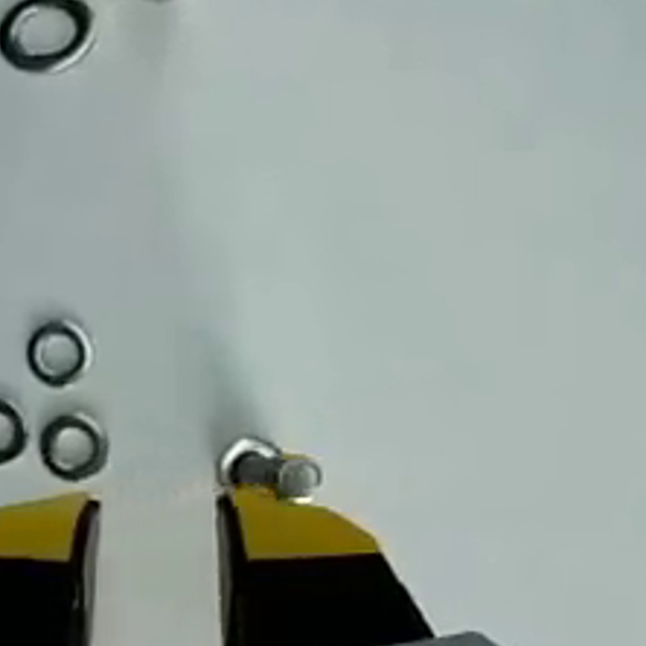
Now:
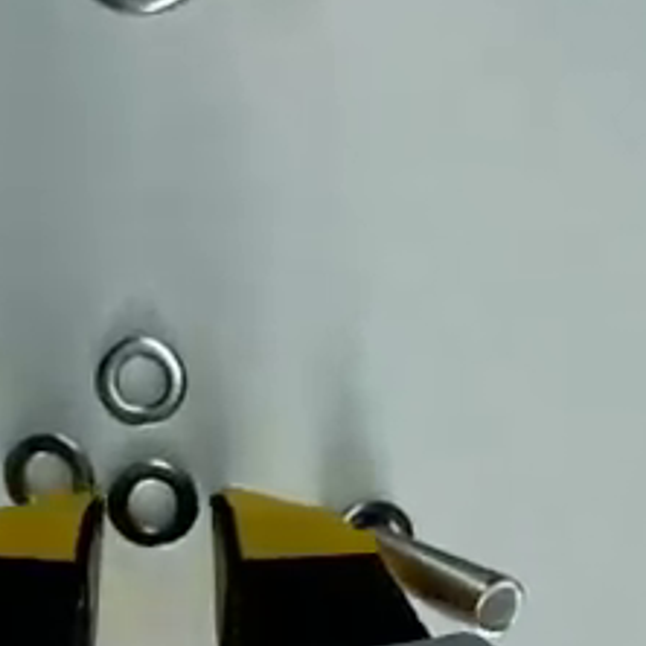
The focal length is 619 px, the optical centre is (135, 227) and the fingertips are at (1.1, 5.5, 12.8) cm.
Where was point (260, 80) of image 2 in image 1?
[143, 118]
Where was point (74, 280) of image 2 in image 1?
[12, 302]
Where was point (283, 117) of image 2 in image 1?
[163, 147]
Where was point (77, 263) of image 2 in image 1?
[13, 286]
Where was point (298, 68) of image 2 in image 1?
[174, 106]
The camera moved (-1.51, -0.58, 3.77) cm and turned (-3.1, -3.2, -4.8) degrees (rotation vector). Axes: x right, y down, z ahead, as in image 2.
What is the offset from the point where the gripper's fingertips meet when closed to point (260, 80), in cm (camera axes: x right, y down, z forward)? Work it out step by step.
In image 1: (143, 118)
Lens distortion: small
Without the rotation = (143, 118) rotated by (3.1, 3.2, 4.8) degrees = (189, 85)
Parallax in x = 189 - 260 = -71 px
Pixels from centre = 189 - 135 = 54 px
Depth = (focal length * move right - pixels from centre * move ahead) / parallax = (619 * (-1.51) - 54 * 3.77) / (-71) = (-934.69 - 203.58) / (-71) = -1138.27 / (-71) = 16.0 cm
Right of the camera: about 3.4 cm
Down from the camera: about -4.0 cm
From the fingertips = (right, down, depth) - fingertips = (3.4, -4.0, 16.0) - (1.1, 5.5, 12.8) = (2.3, -9.5, 3.2) cm
Is that point where the fingertips would close? no
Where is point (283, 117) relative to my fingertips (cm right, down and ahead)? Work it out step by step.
In image 1: (163, 147)
Lens distortion: small
Without the rotation = (163, 147) rotated by (3.1, 3.2, 4.8) degrees = (206, 116)
Parallax in x = 206 - 283 = -77 px
Pixels from centre = 206 - 135 = 71 px
Depth = (focal length * move right - pixels from centre * move ahead) / parallax = (619 * (-1.51) - 71 * 3.77) / (-77) = (-934.69 - 267.67) / (-77) = -1202.36 / (-77) = 15.6 cm
Right of the camera: about 3.9 cm
Down from the camera: about -2.9 cm
From the fingertips = (right, down, depth) - fingertips = (3.9, -2.9, 15.6) - (1.1, 5.5, 12.8) = (2.8, -8.4, 2.8) cm
Is that point where the fingertips would close? no
